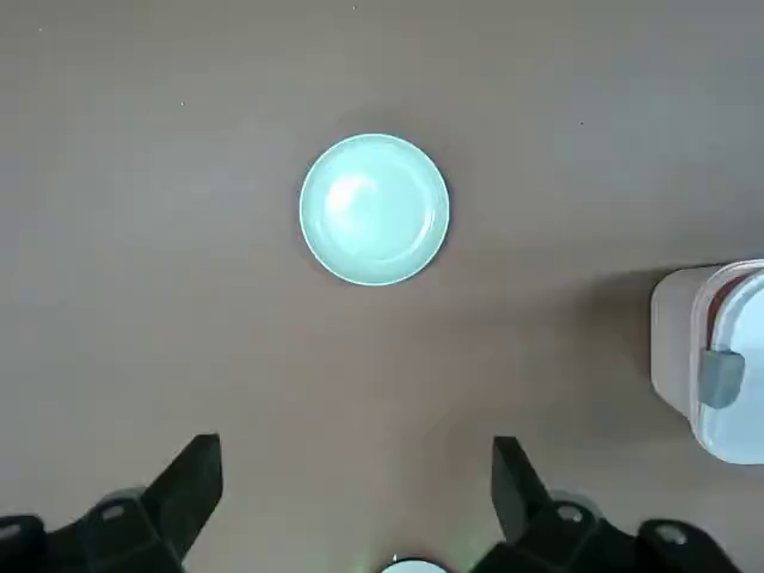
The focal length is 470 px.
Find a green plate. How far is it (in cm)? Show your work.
Location: (374, 208)
Edge pixels: (374, 134), (374, 285)
Size in the image = 285 - 134 = 151 px
Actual size ≈ 20.0 cm
Distance = focal length × actual size / size in the image = 470 × 20.0 / 151 = 62.3 cm
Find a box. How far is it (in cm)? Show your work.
Location: (681, 359)
Edge pixels: (706, 266), (706, 451)
Size in the image = 451 - 266 = 185 px
Actual size ≈ 22.4 cm
Distance = focal length × actual size / size in the image = 470 × 22.4 / 185 = 56.9 cm
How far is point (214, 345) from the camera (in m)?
0.676
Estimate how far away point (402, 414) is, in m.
0.692
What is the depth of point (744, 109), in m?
0.617
